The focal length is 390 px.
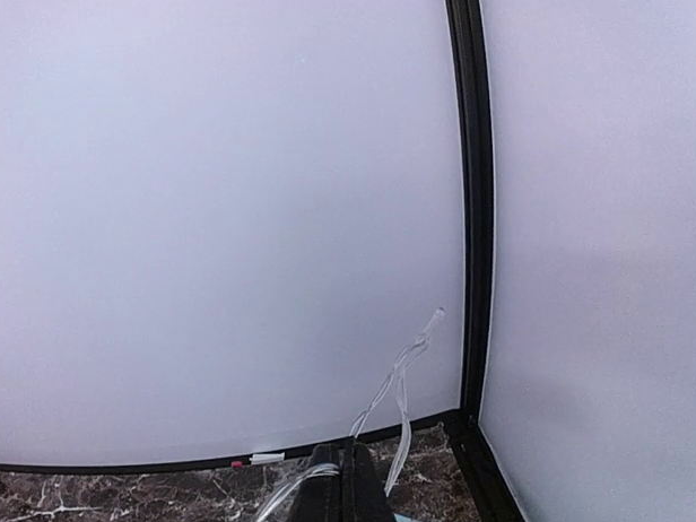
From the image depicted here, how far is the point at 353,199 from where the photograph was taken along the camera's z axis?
465 mm

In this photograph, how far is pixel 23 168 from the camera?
0.36 metres

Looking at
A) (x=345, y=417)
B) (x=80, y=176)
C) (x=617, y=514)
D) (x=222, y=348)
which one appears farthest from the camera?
(x=345, y=417)

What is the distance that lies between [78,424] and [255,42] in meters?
0.70

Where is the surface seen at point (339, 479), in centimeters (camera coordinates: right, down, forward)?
(-0.2, 4.9, 7.8)

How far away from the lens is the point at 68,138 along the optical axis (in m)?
0.36

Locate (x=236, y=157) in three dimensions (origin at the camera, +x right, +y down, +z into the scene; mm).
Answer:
(-126, -118, 418)

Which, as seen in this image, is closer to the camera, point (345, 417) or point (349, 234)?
point (349, 234)

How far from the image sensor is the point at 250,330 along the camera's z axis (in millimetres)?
523

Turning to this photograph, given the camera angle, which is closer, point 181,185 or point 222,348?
point 181,185

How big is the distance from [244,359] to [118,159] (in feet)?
1.08

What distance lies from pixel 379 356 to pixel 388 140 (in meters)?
0.32

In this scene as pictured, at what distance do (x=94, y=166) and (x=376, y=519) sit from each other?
47.9 centimetres

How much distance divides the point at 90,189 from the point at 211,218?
163mm

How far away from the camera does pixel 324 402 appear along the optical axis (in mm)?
608

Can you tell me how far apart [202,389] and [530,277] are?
0.50 meters

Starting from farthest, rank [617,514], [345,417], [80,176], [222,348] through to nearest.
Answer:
[345,417], [222,348], [80,176], [617,514]

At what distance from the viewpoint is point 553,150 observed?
317mm

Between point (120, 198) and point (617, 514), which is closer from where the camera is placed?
point (617, 514)

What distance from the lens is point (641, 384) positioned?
0.792 ft

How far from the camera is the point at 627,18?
0.18m

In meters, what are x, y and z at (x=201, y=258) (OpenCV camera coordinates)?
(-0.184, -0.004, 0.465)

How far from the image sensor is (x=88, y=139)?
37.2cm
